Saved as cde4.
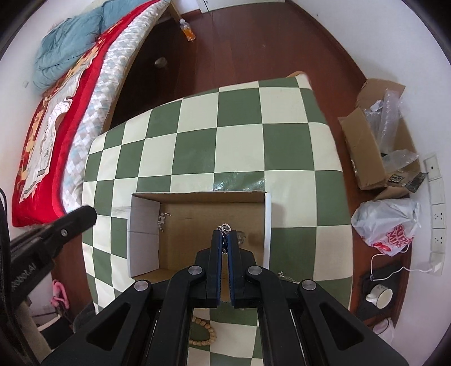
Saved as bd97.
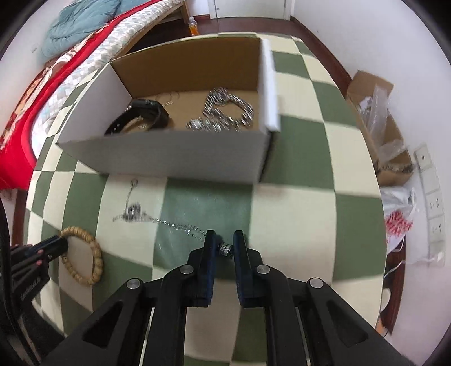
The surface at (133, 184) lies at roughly 15.5 centimeters from the camera.
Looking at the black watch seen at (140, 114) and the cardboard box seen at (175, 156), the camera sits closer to the cardboard box.
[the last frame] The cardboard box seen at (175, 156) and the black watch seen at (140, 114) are 9.8 centimeters apart.
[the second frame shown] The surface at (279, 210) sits 13.6 centimeters from the camera.
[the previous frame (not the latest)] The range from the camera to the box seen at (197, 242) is 25.6 centimeters.
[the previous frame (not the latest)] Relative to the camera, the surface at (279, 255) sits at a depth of 22.5 centimeters.
